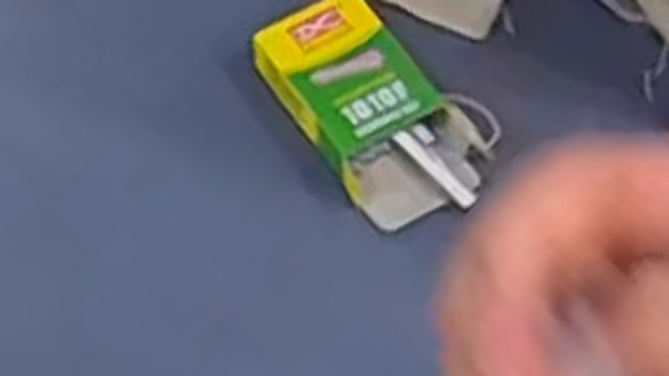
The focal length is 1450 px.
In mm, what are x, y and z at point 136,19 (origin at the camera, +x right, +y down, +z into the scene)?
(-132, -112, 958)

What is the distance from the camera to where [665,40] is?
917 mm

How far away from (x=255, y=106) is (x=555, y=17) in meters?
0.206

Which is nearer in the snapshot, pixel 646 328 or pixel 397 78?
pixel 646 328

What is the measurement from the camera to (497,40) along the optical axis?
972 mm

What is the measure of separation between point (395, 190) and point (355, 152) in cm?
3.3

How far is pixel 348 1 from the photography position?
94.2 centimetres

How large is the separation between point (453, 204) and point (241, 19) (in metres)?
0.189

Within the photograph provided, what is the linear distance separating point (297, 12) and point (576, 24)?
0.592 ft

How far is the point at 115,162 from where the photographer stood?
92.4 centimetres

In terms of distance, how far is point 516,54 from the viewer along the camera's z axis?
967 mm

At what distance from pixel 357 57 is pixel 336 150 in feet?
0.206

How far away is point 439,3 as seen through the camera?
0.986 m

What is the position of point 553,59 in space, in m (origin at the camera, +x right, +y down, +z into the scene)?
(0.142, -0.084, 0.958)

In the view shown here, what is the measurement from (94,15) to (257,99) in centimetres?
13.4

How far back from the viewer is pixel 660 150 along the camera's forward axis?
0.301 meters

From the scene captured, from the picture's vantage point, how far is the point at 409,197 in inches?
35.18

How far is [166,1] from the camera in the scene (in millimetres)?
961

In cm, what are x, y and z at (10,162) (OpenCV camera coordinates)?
(-21.2, -1.6, 93.4)
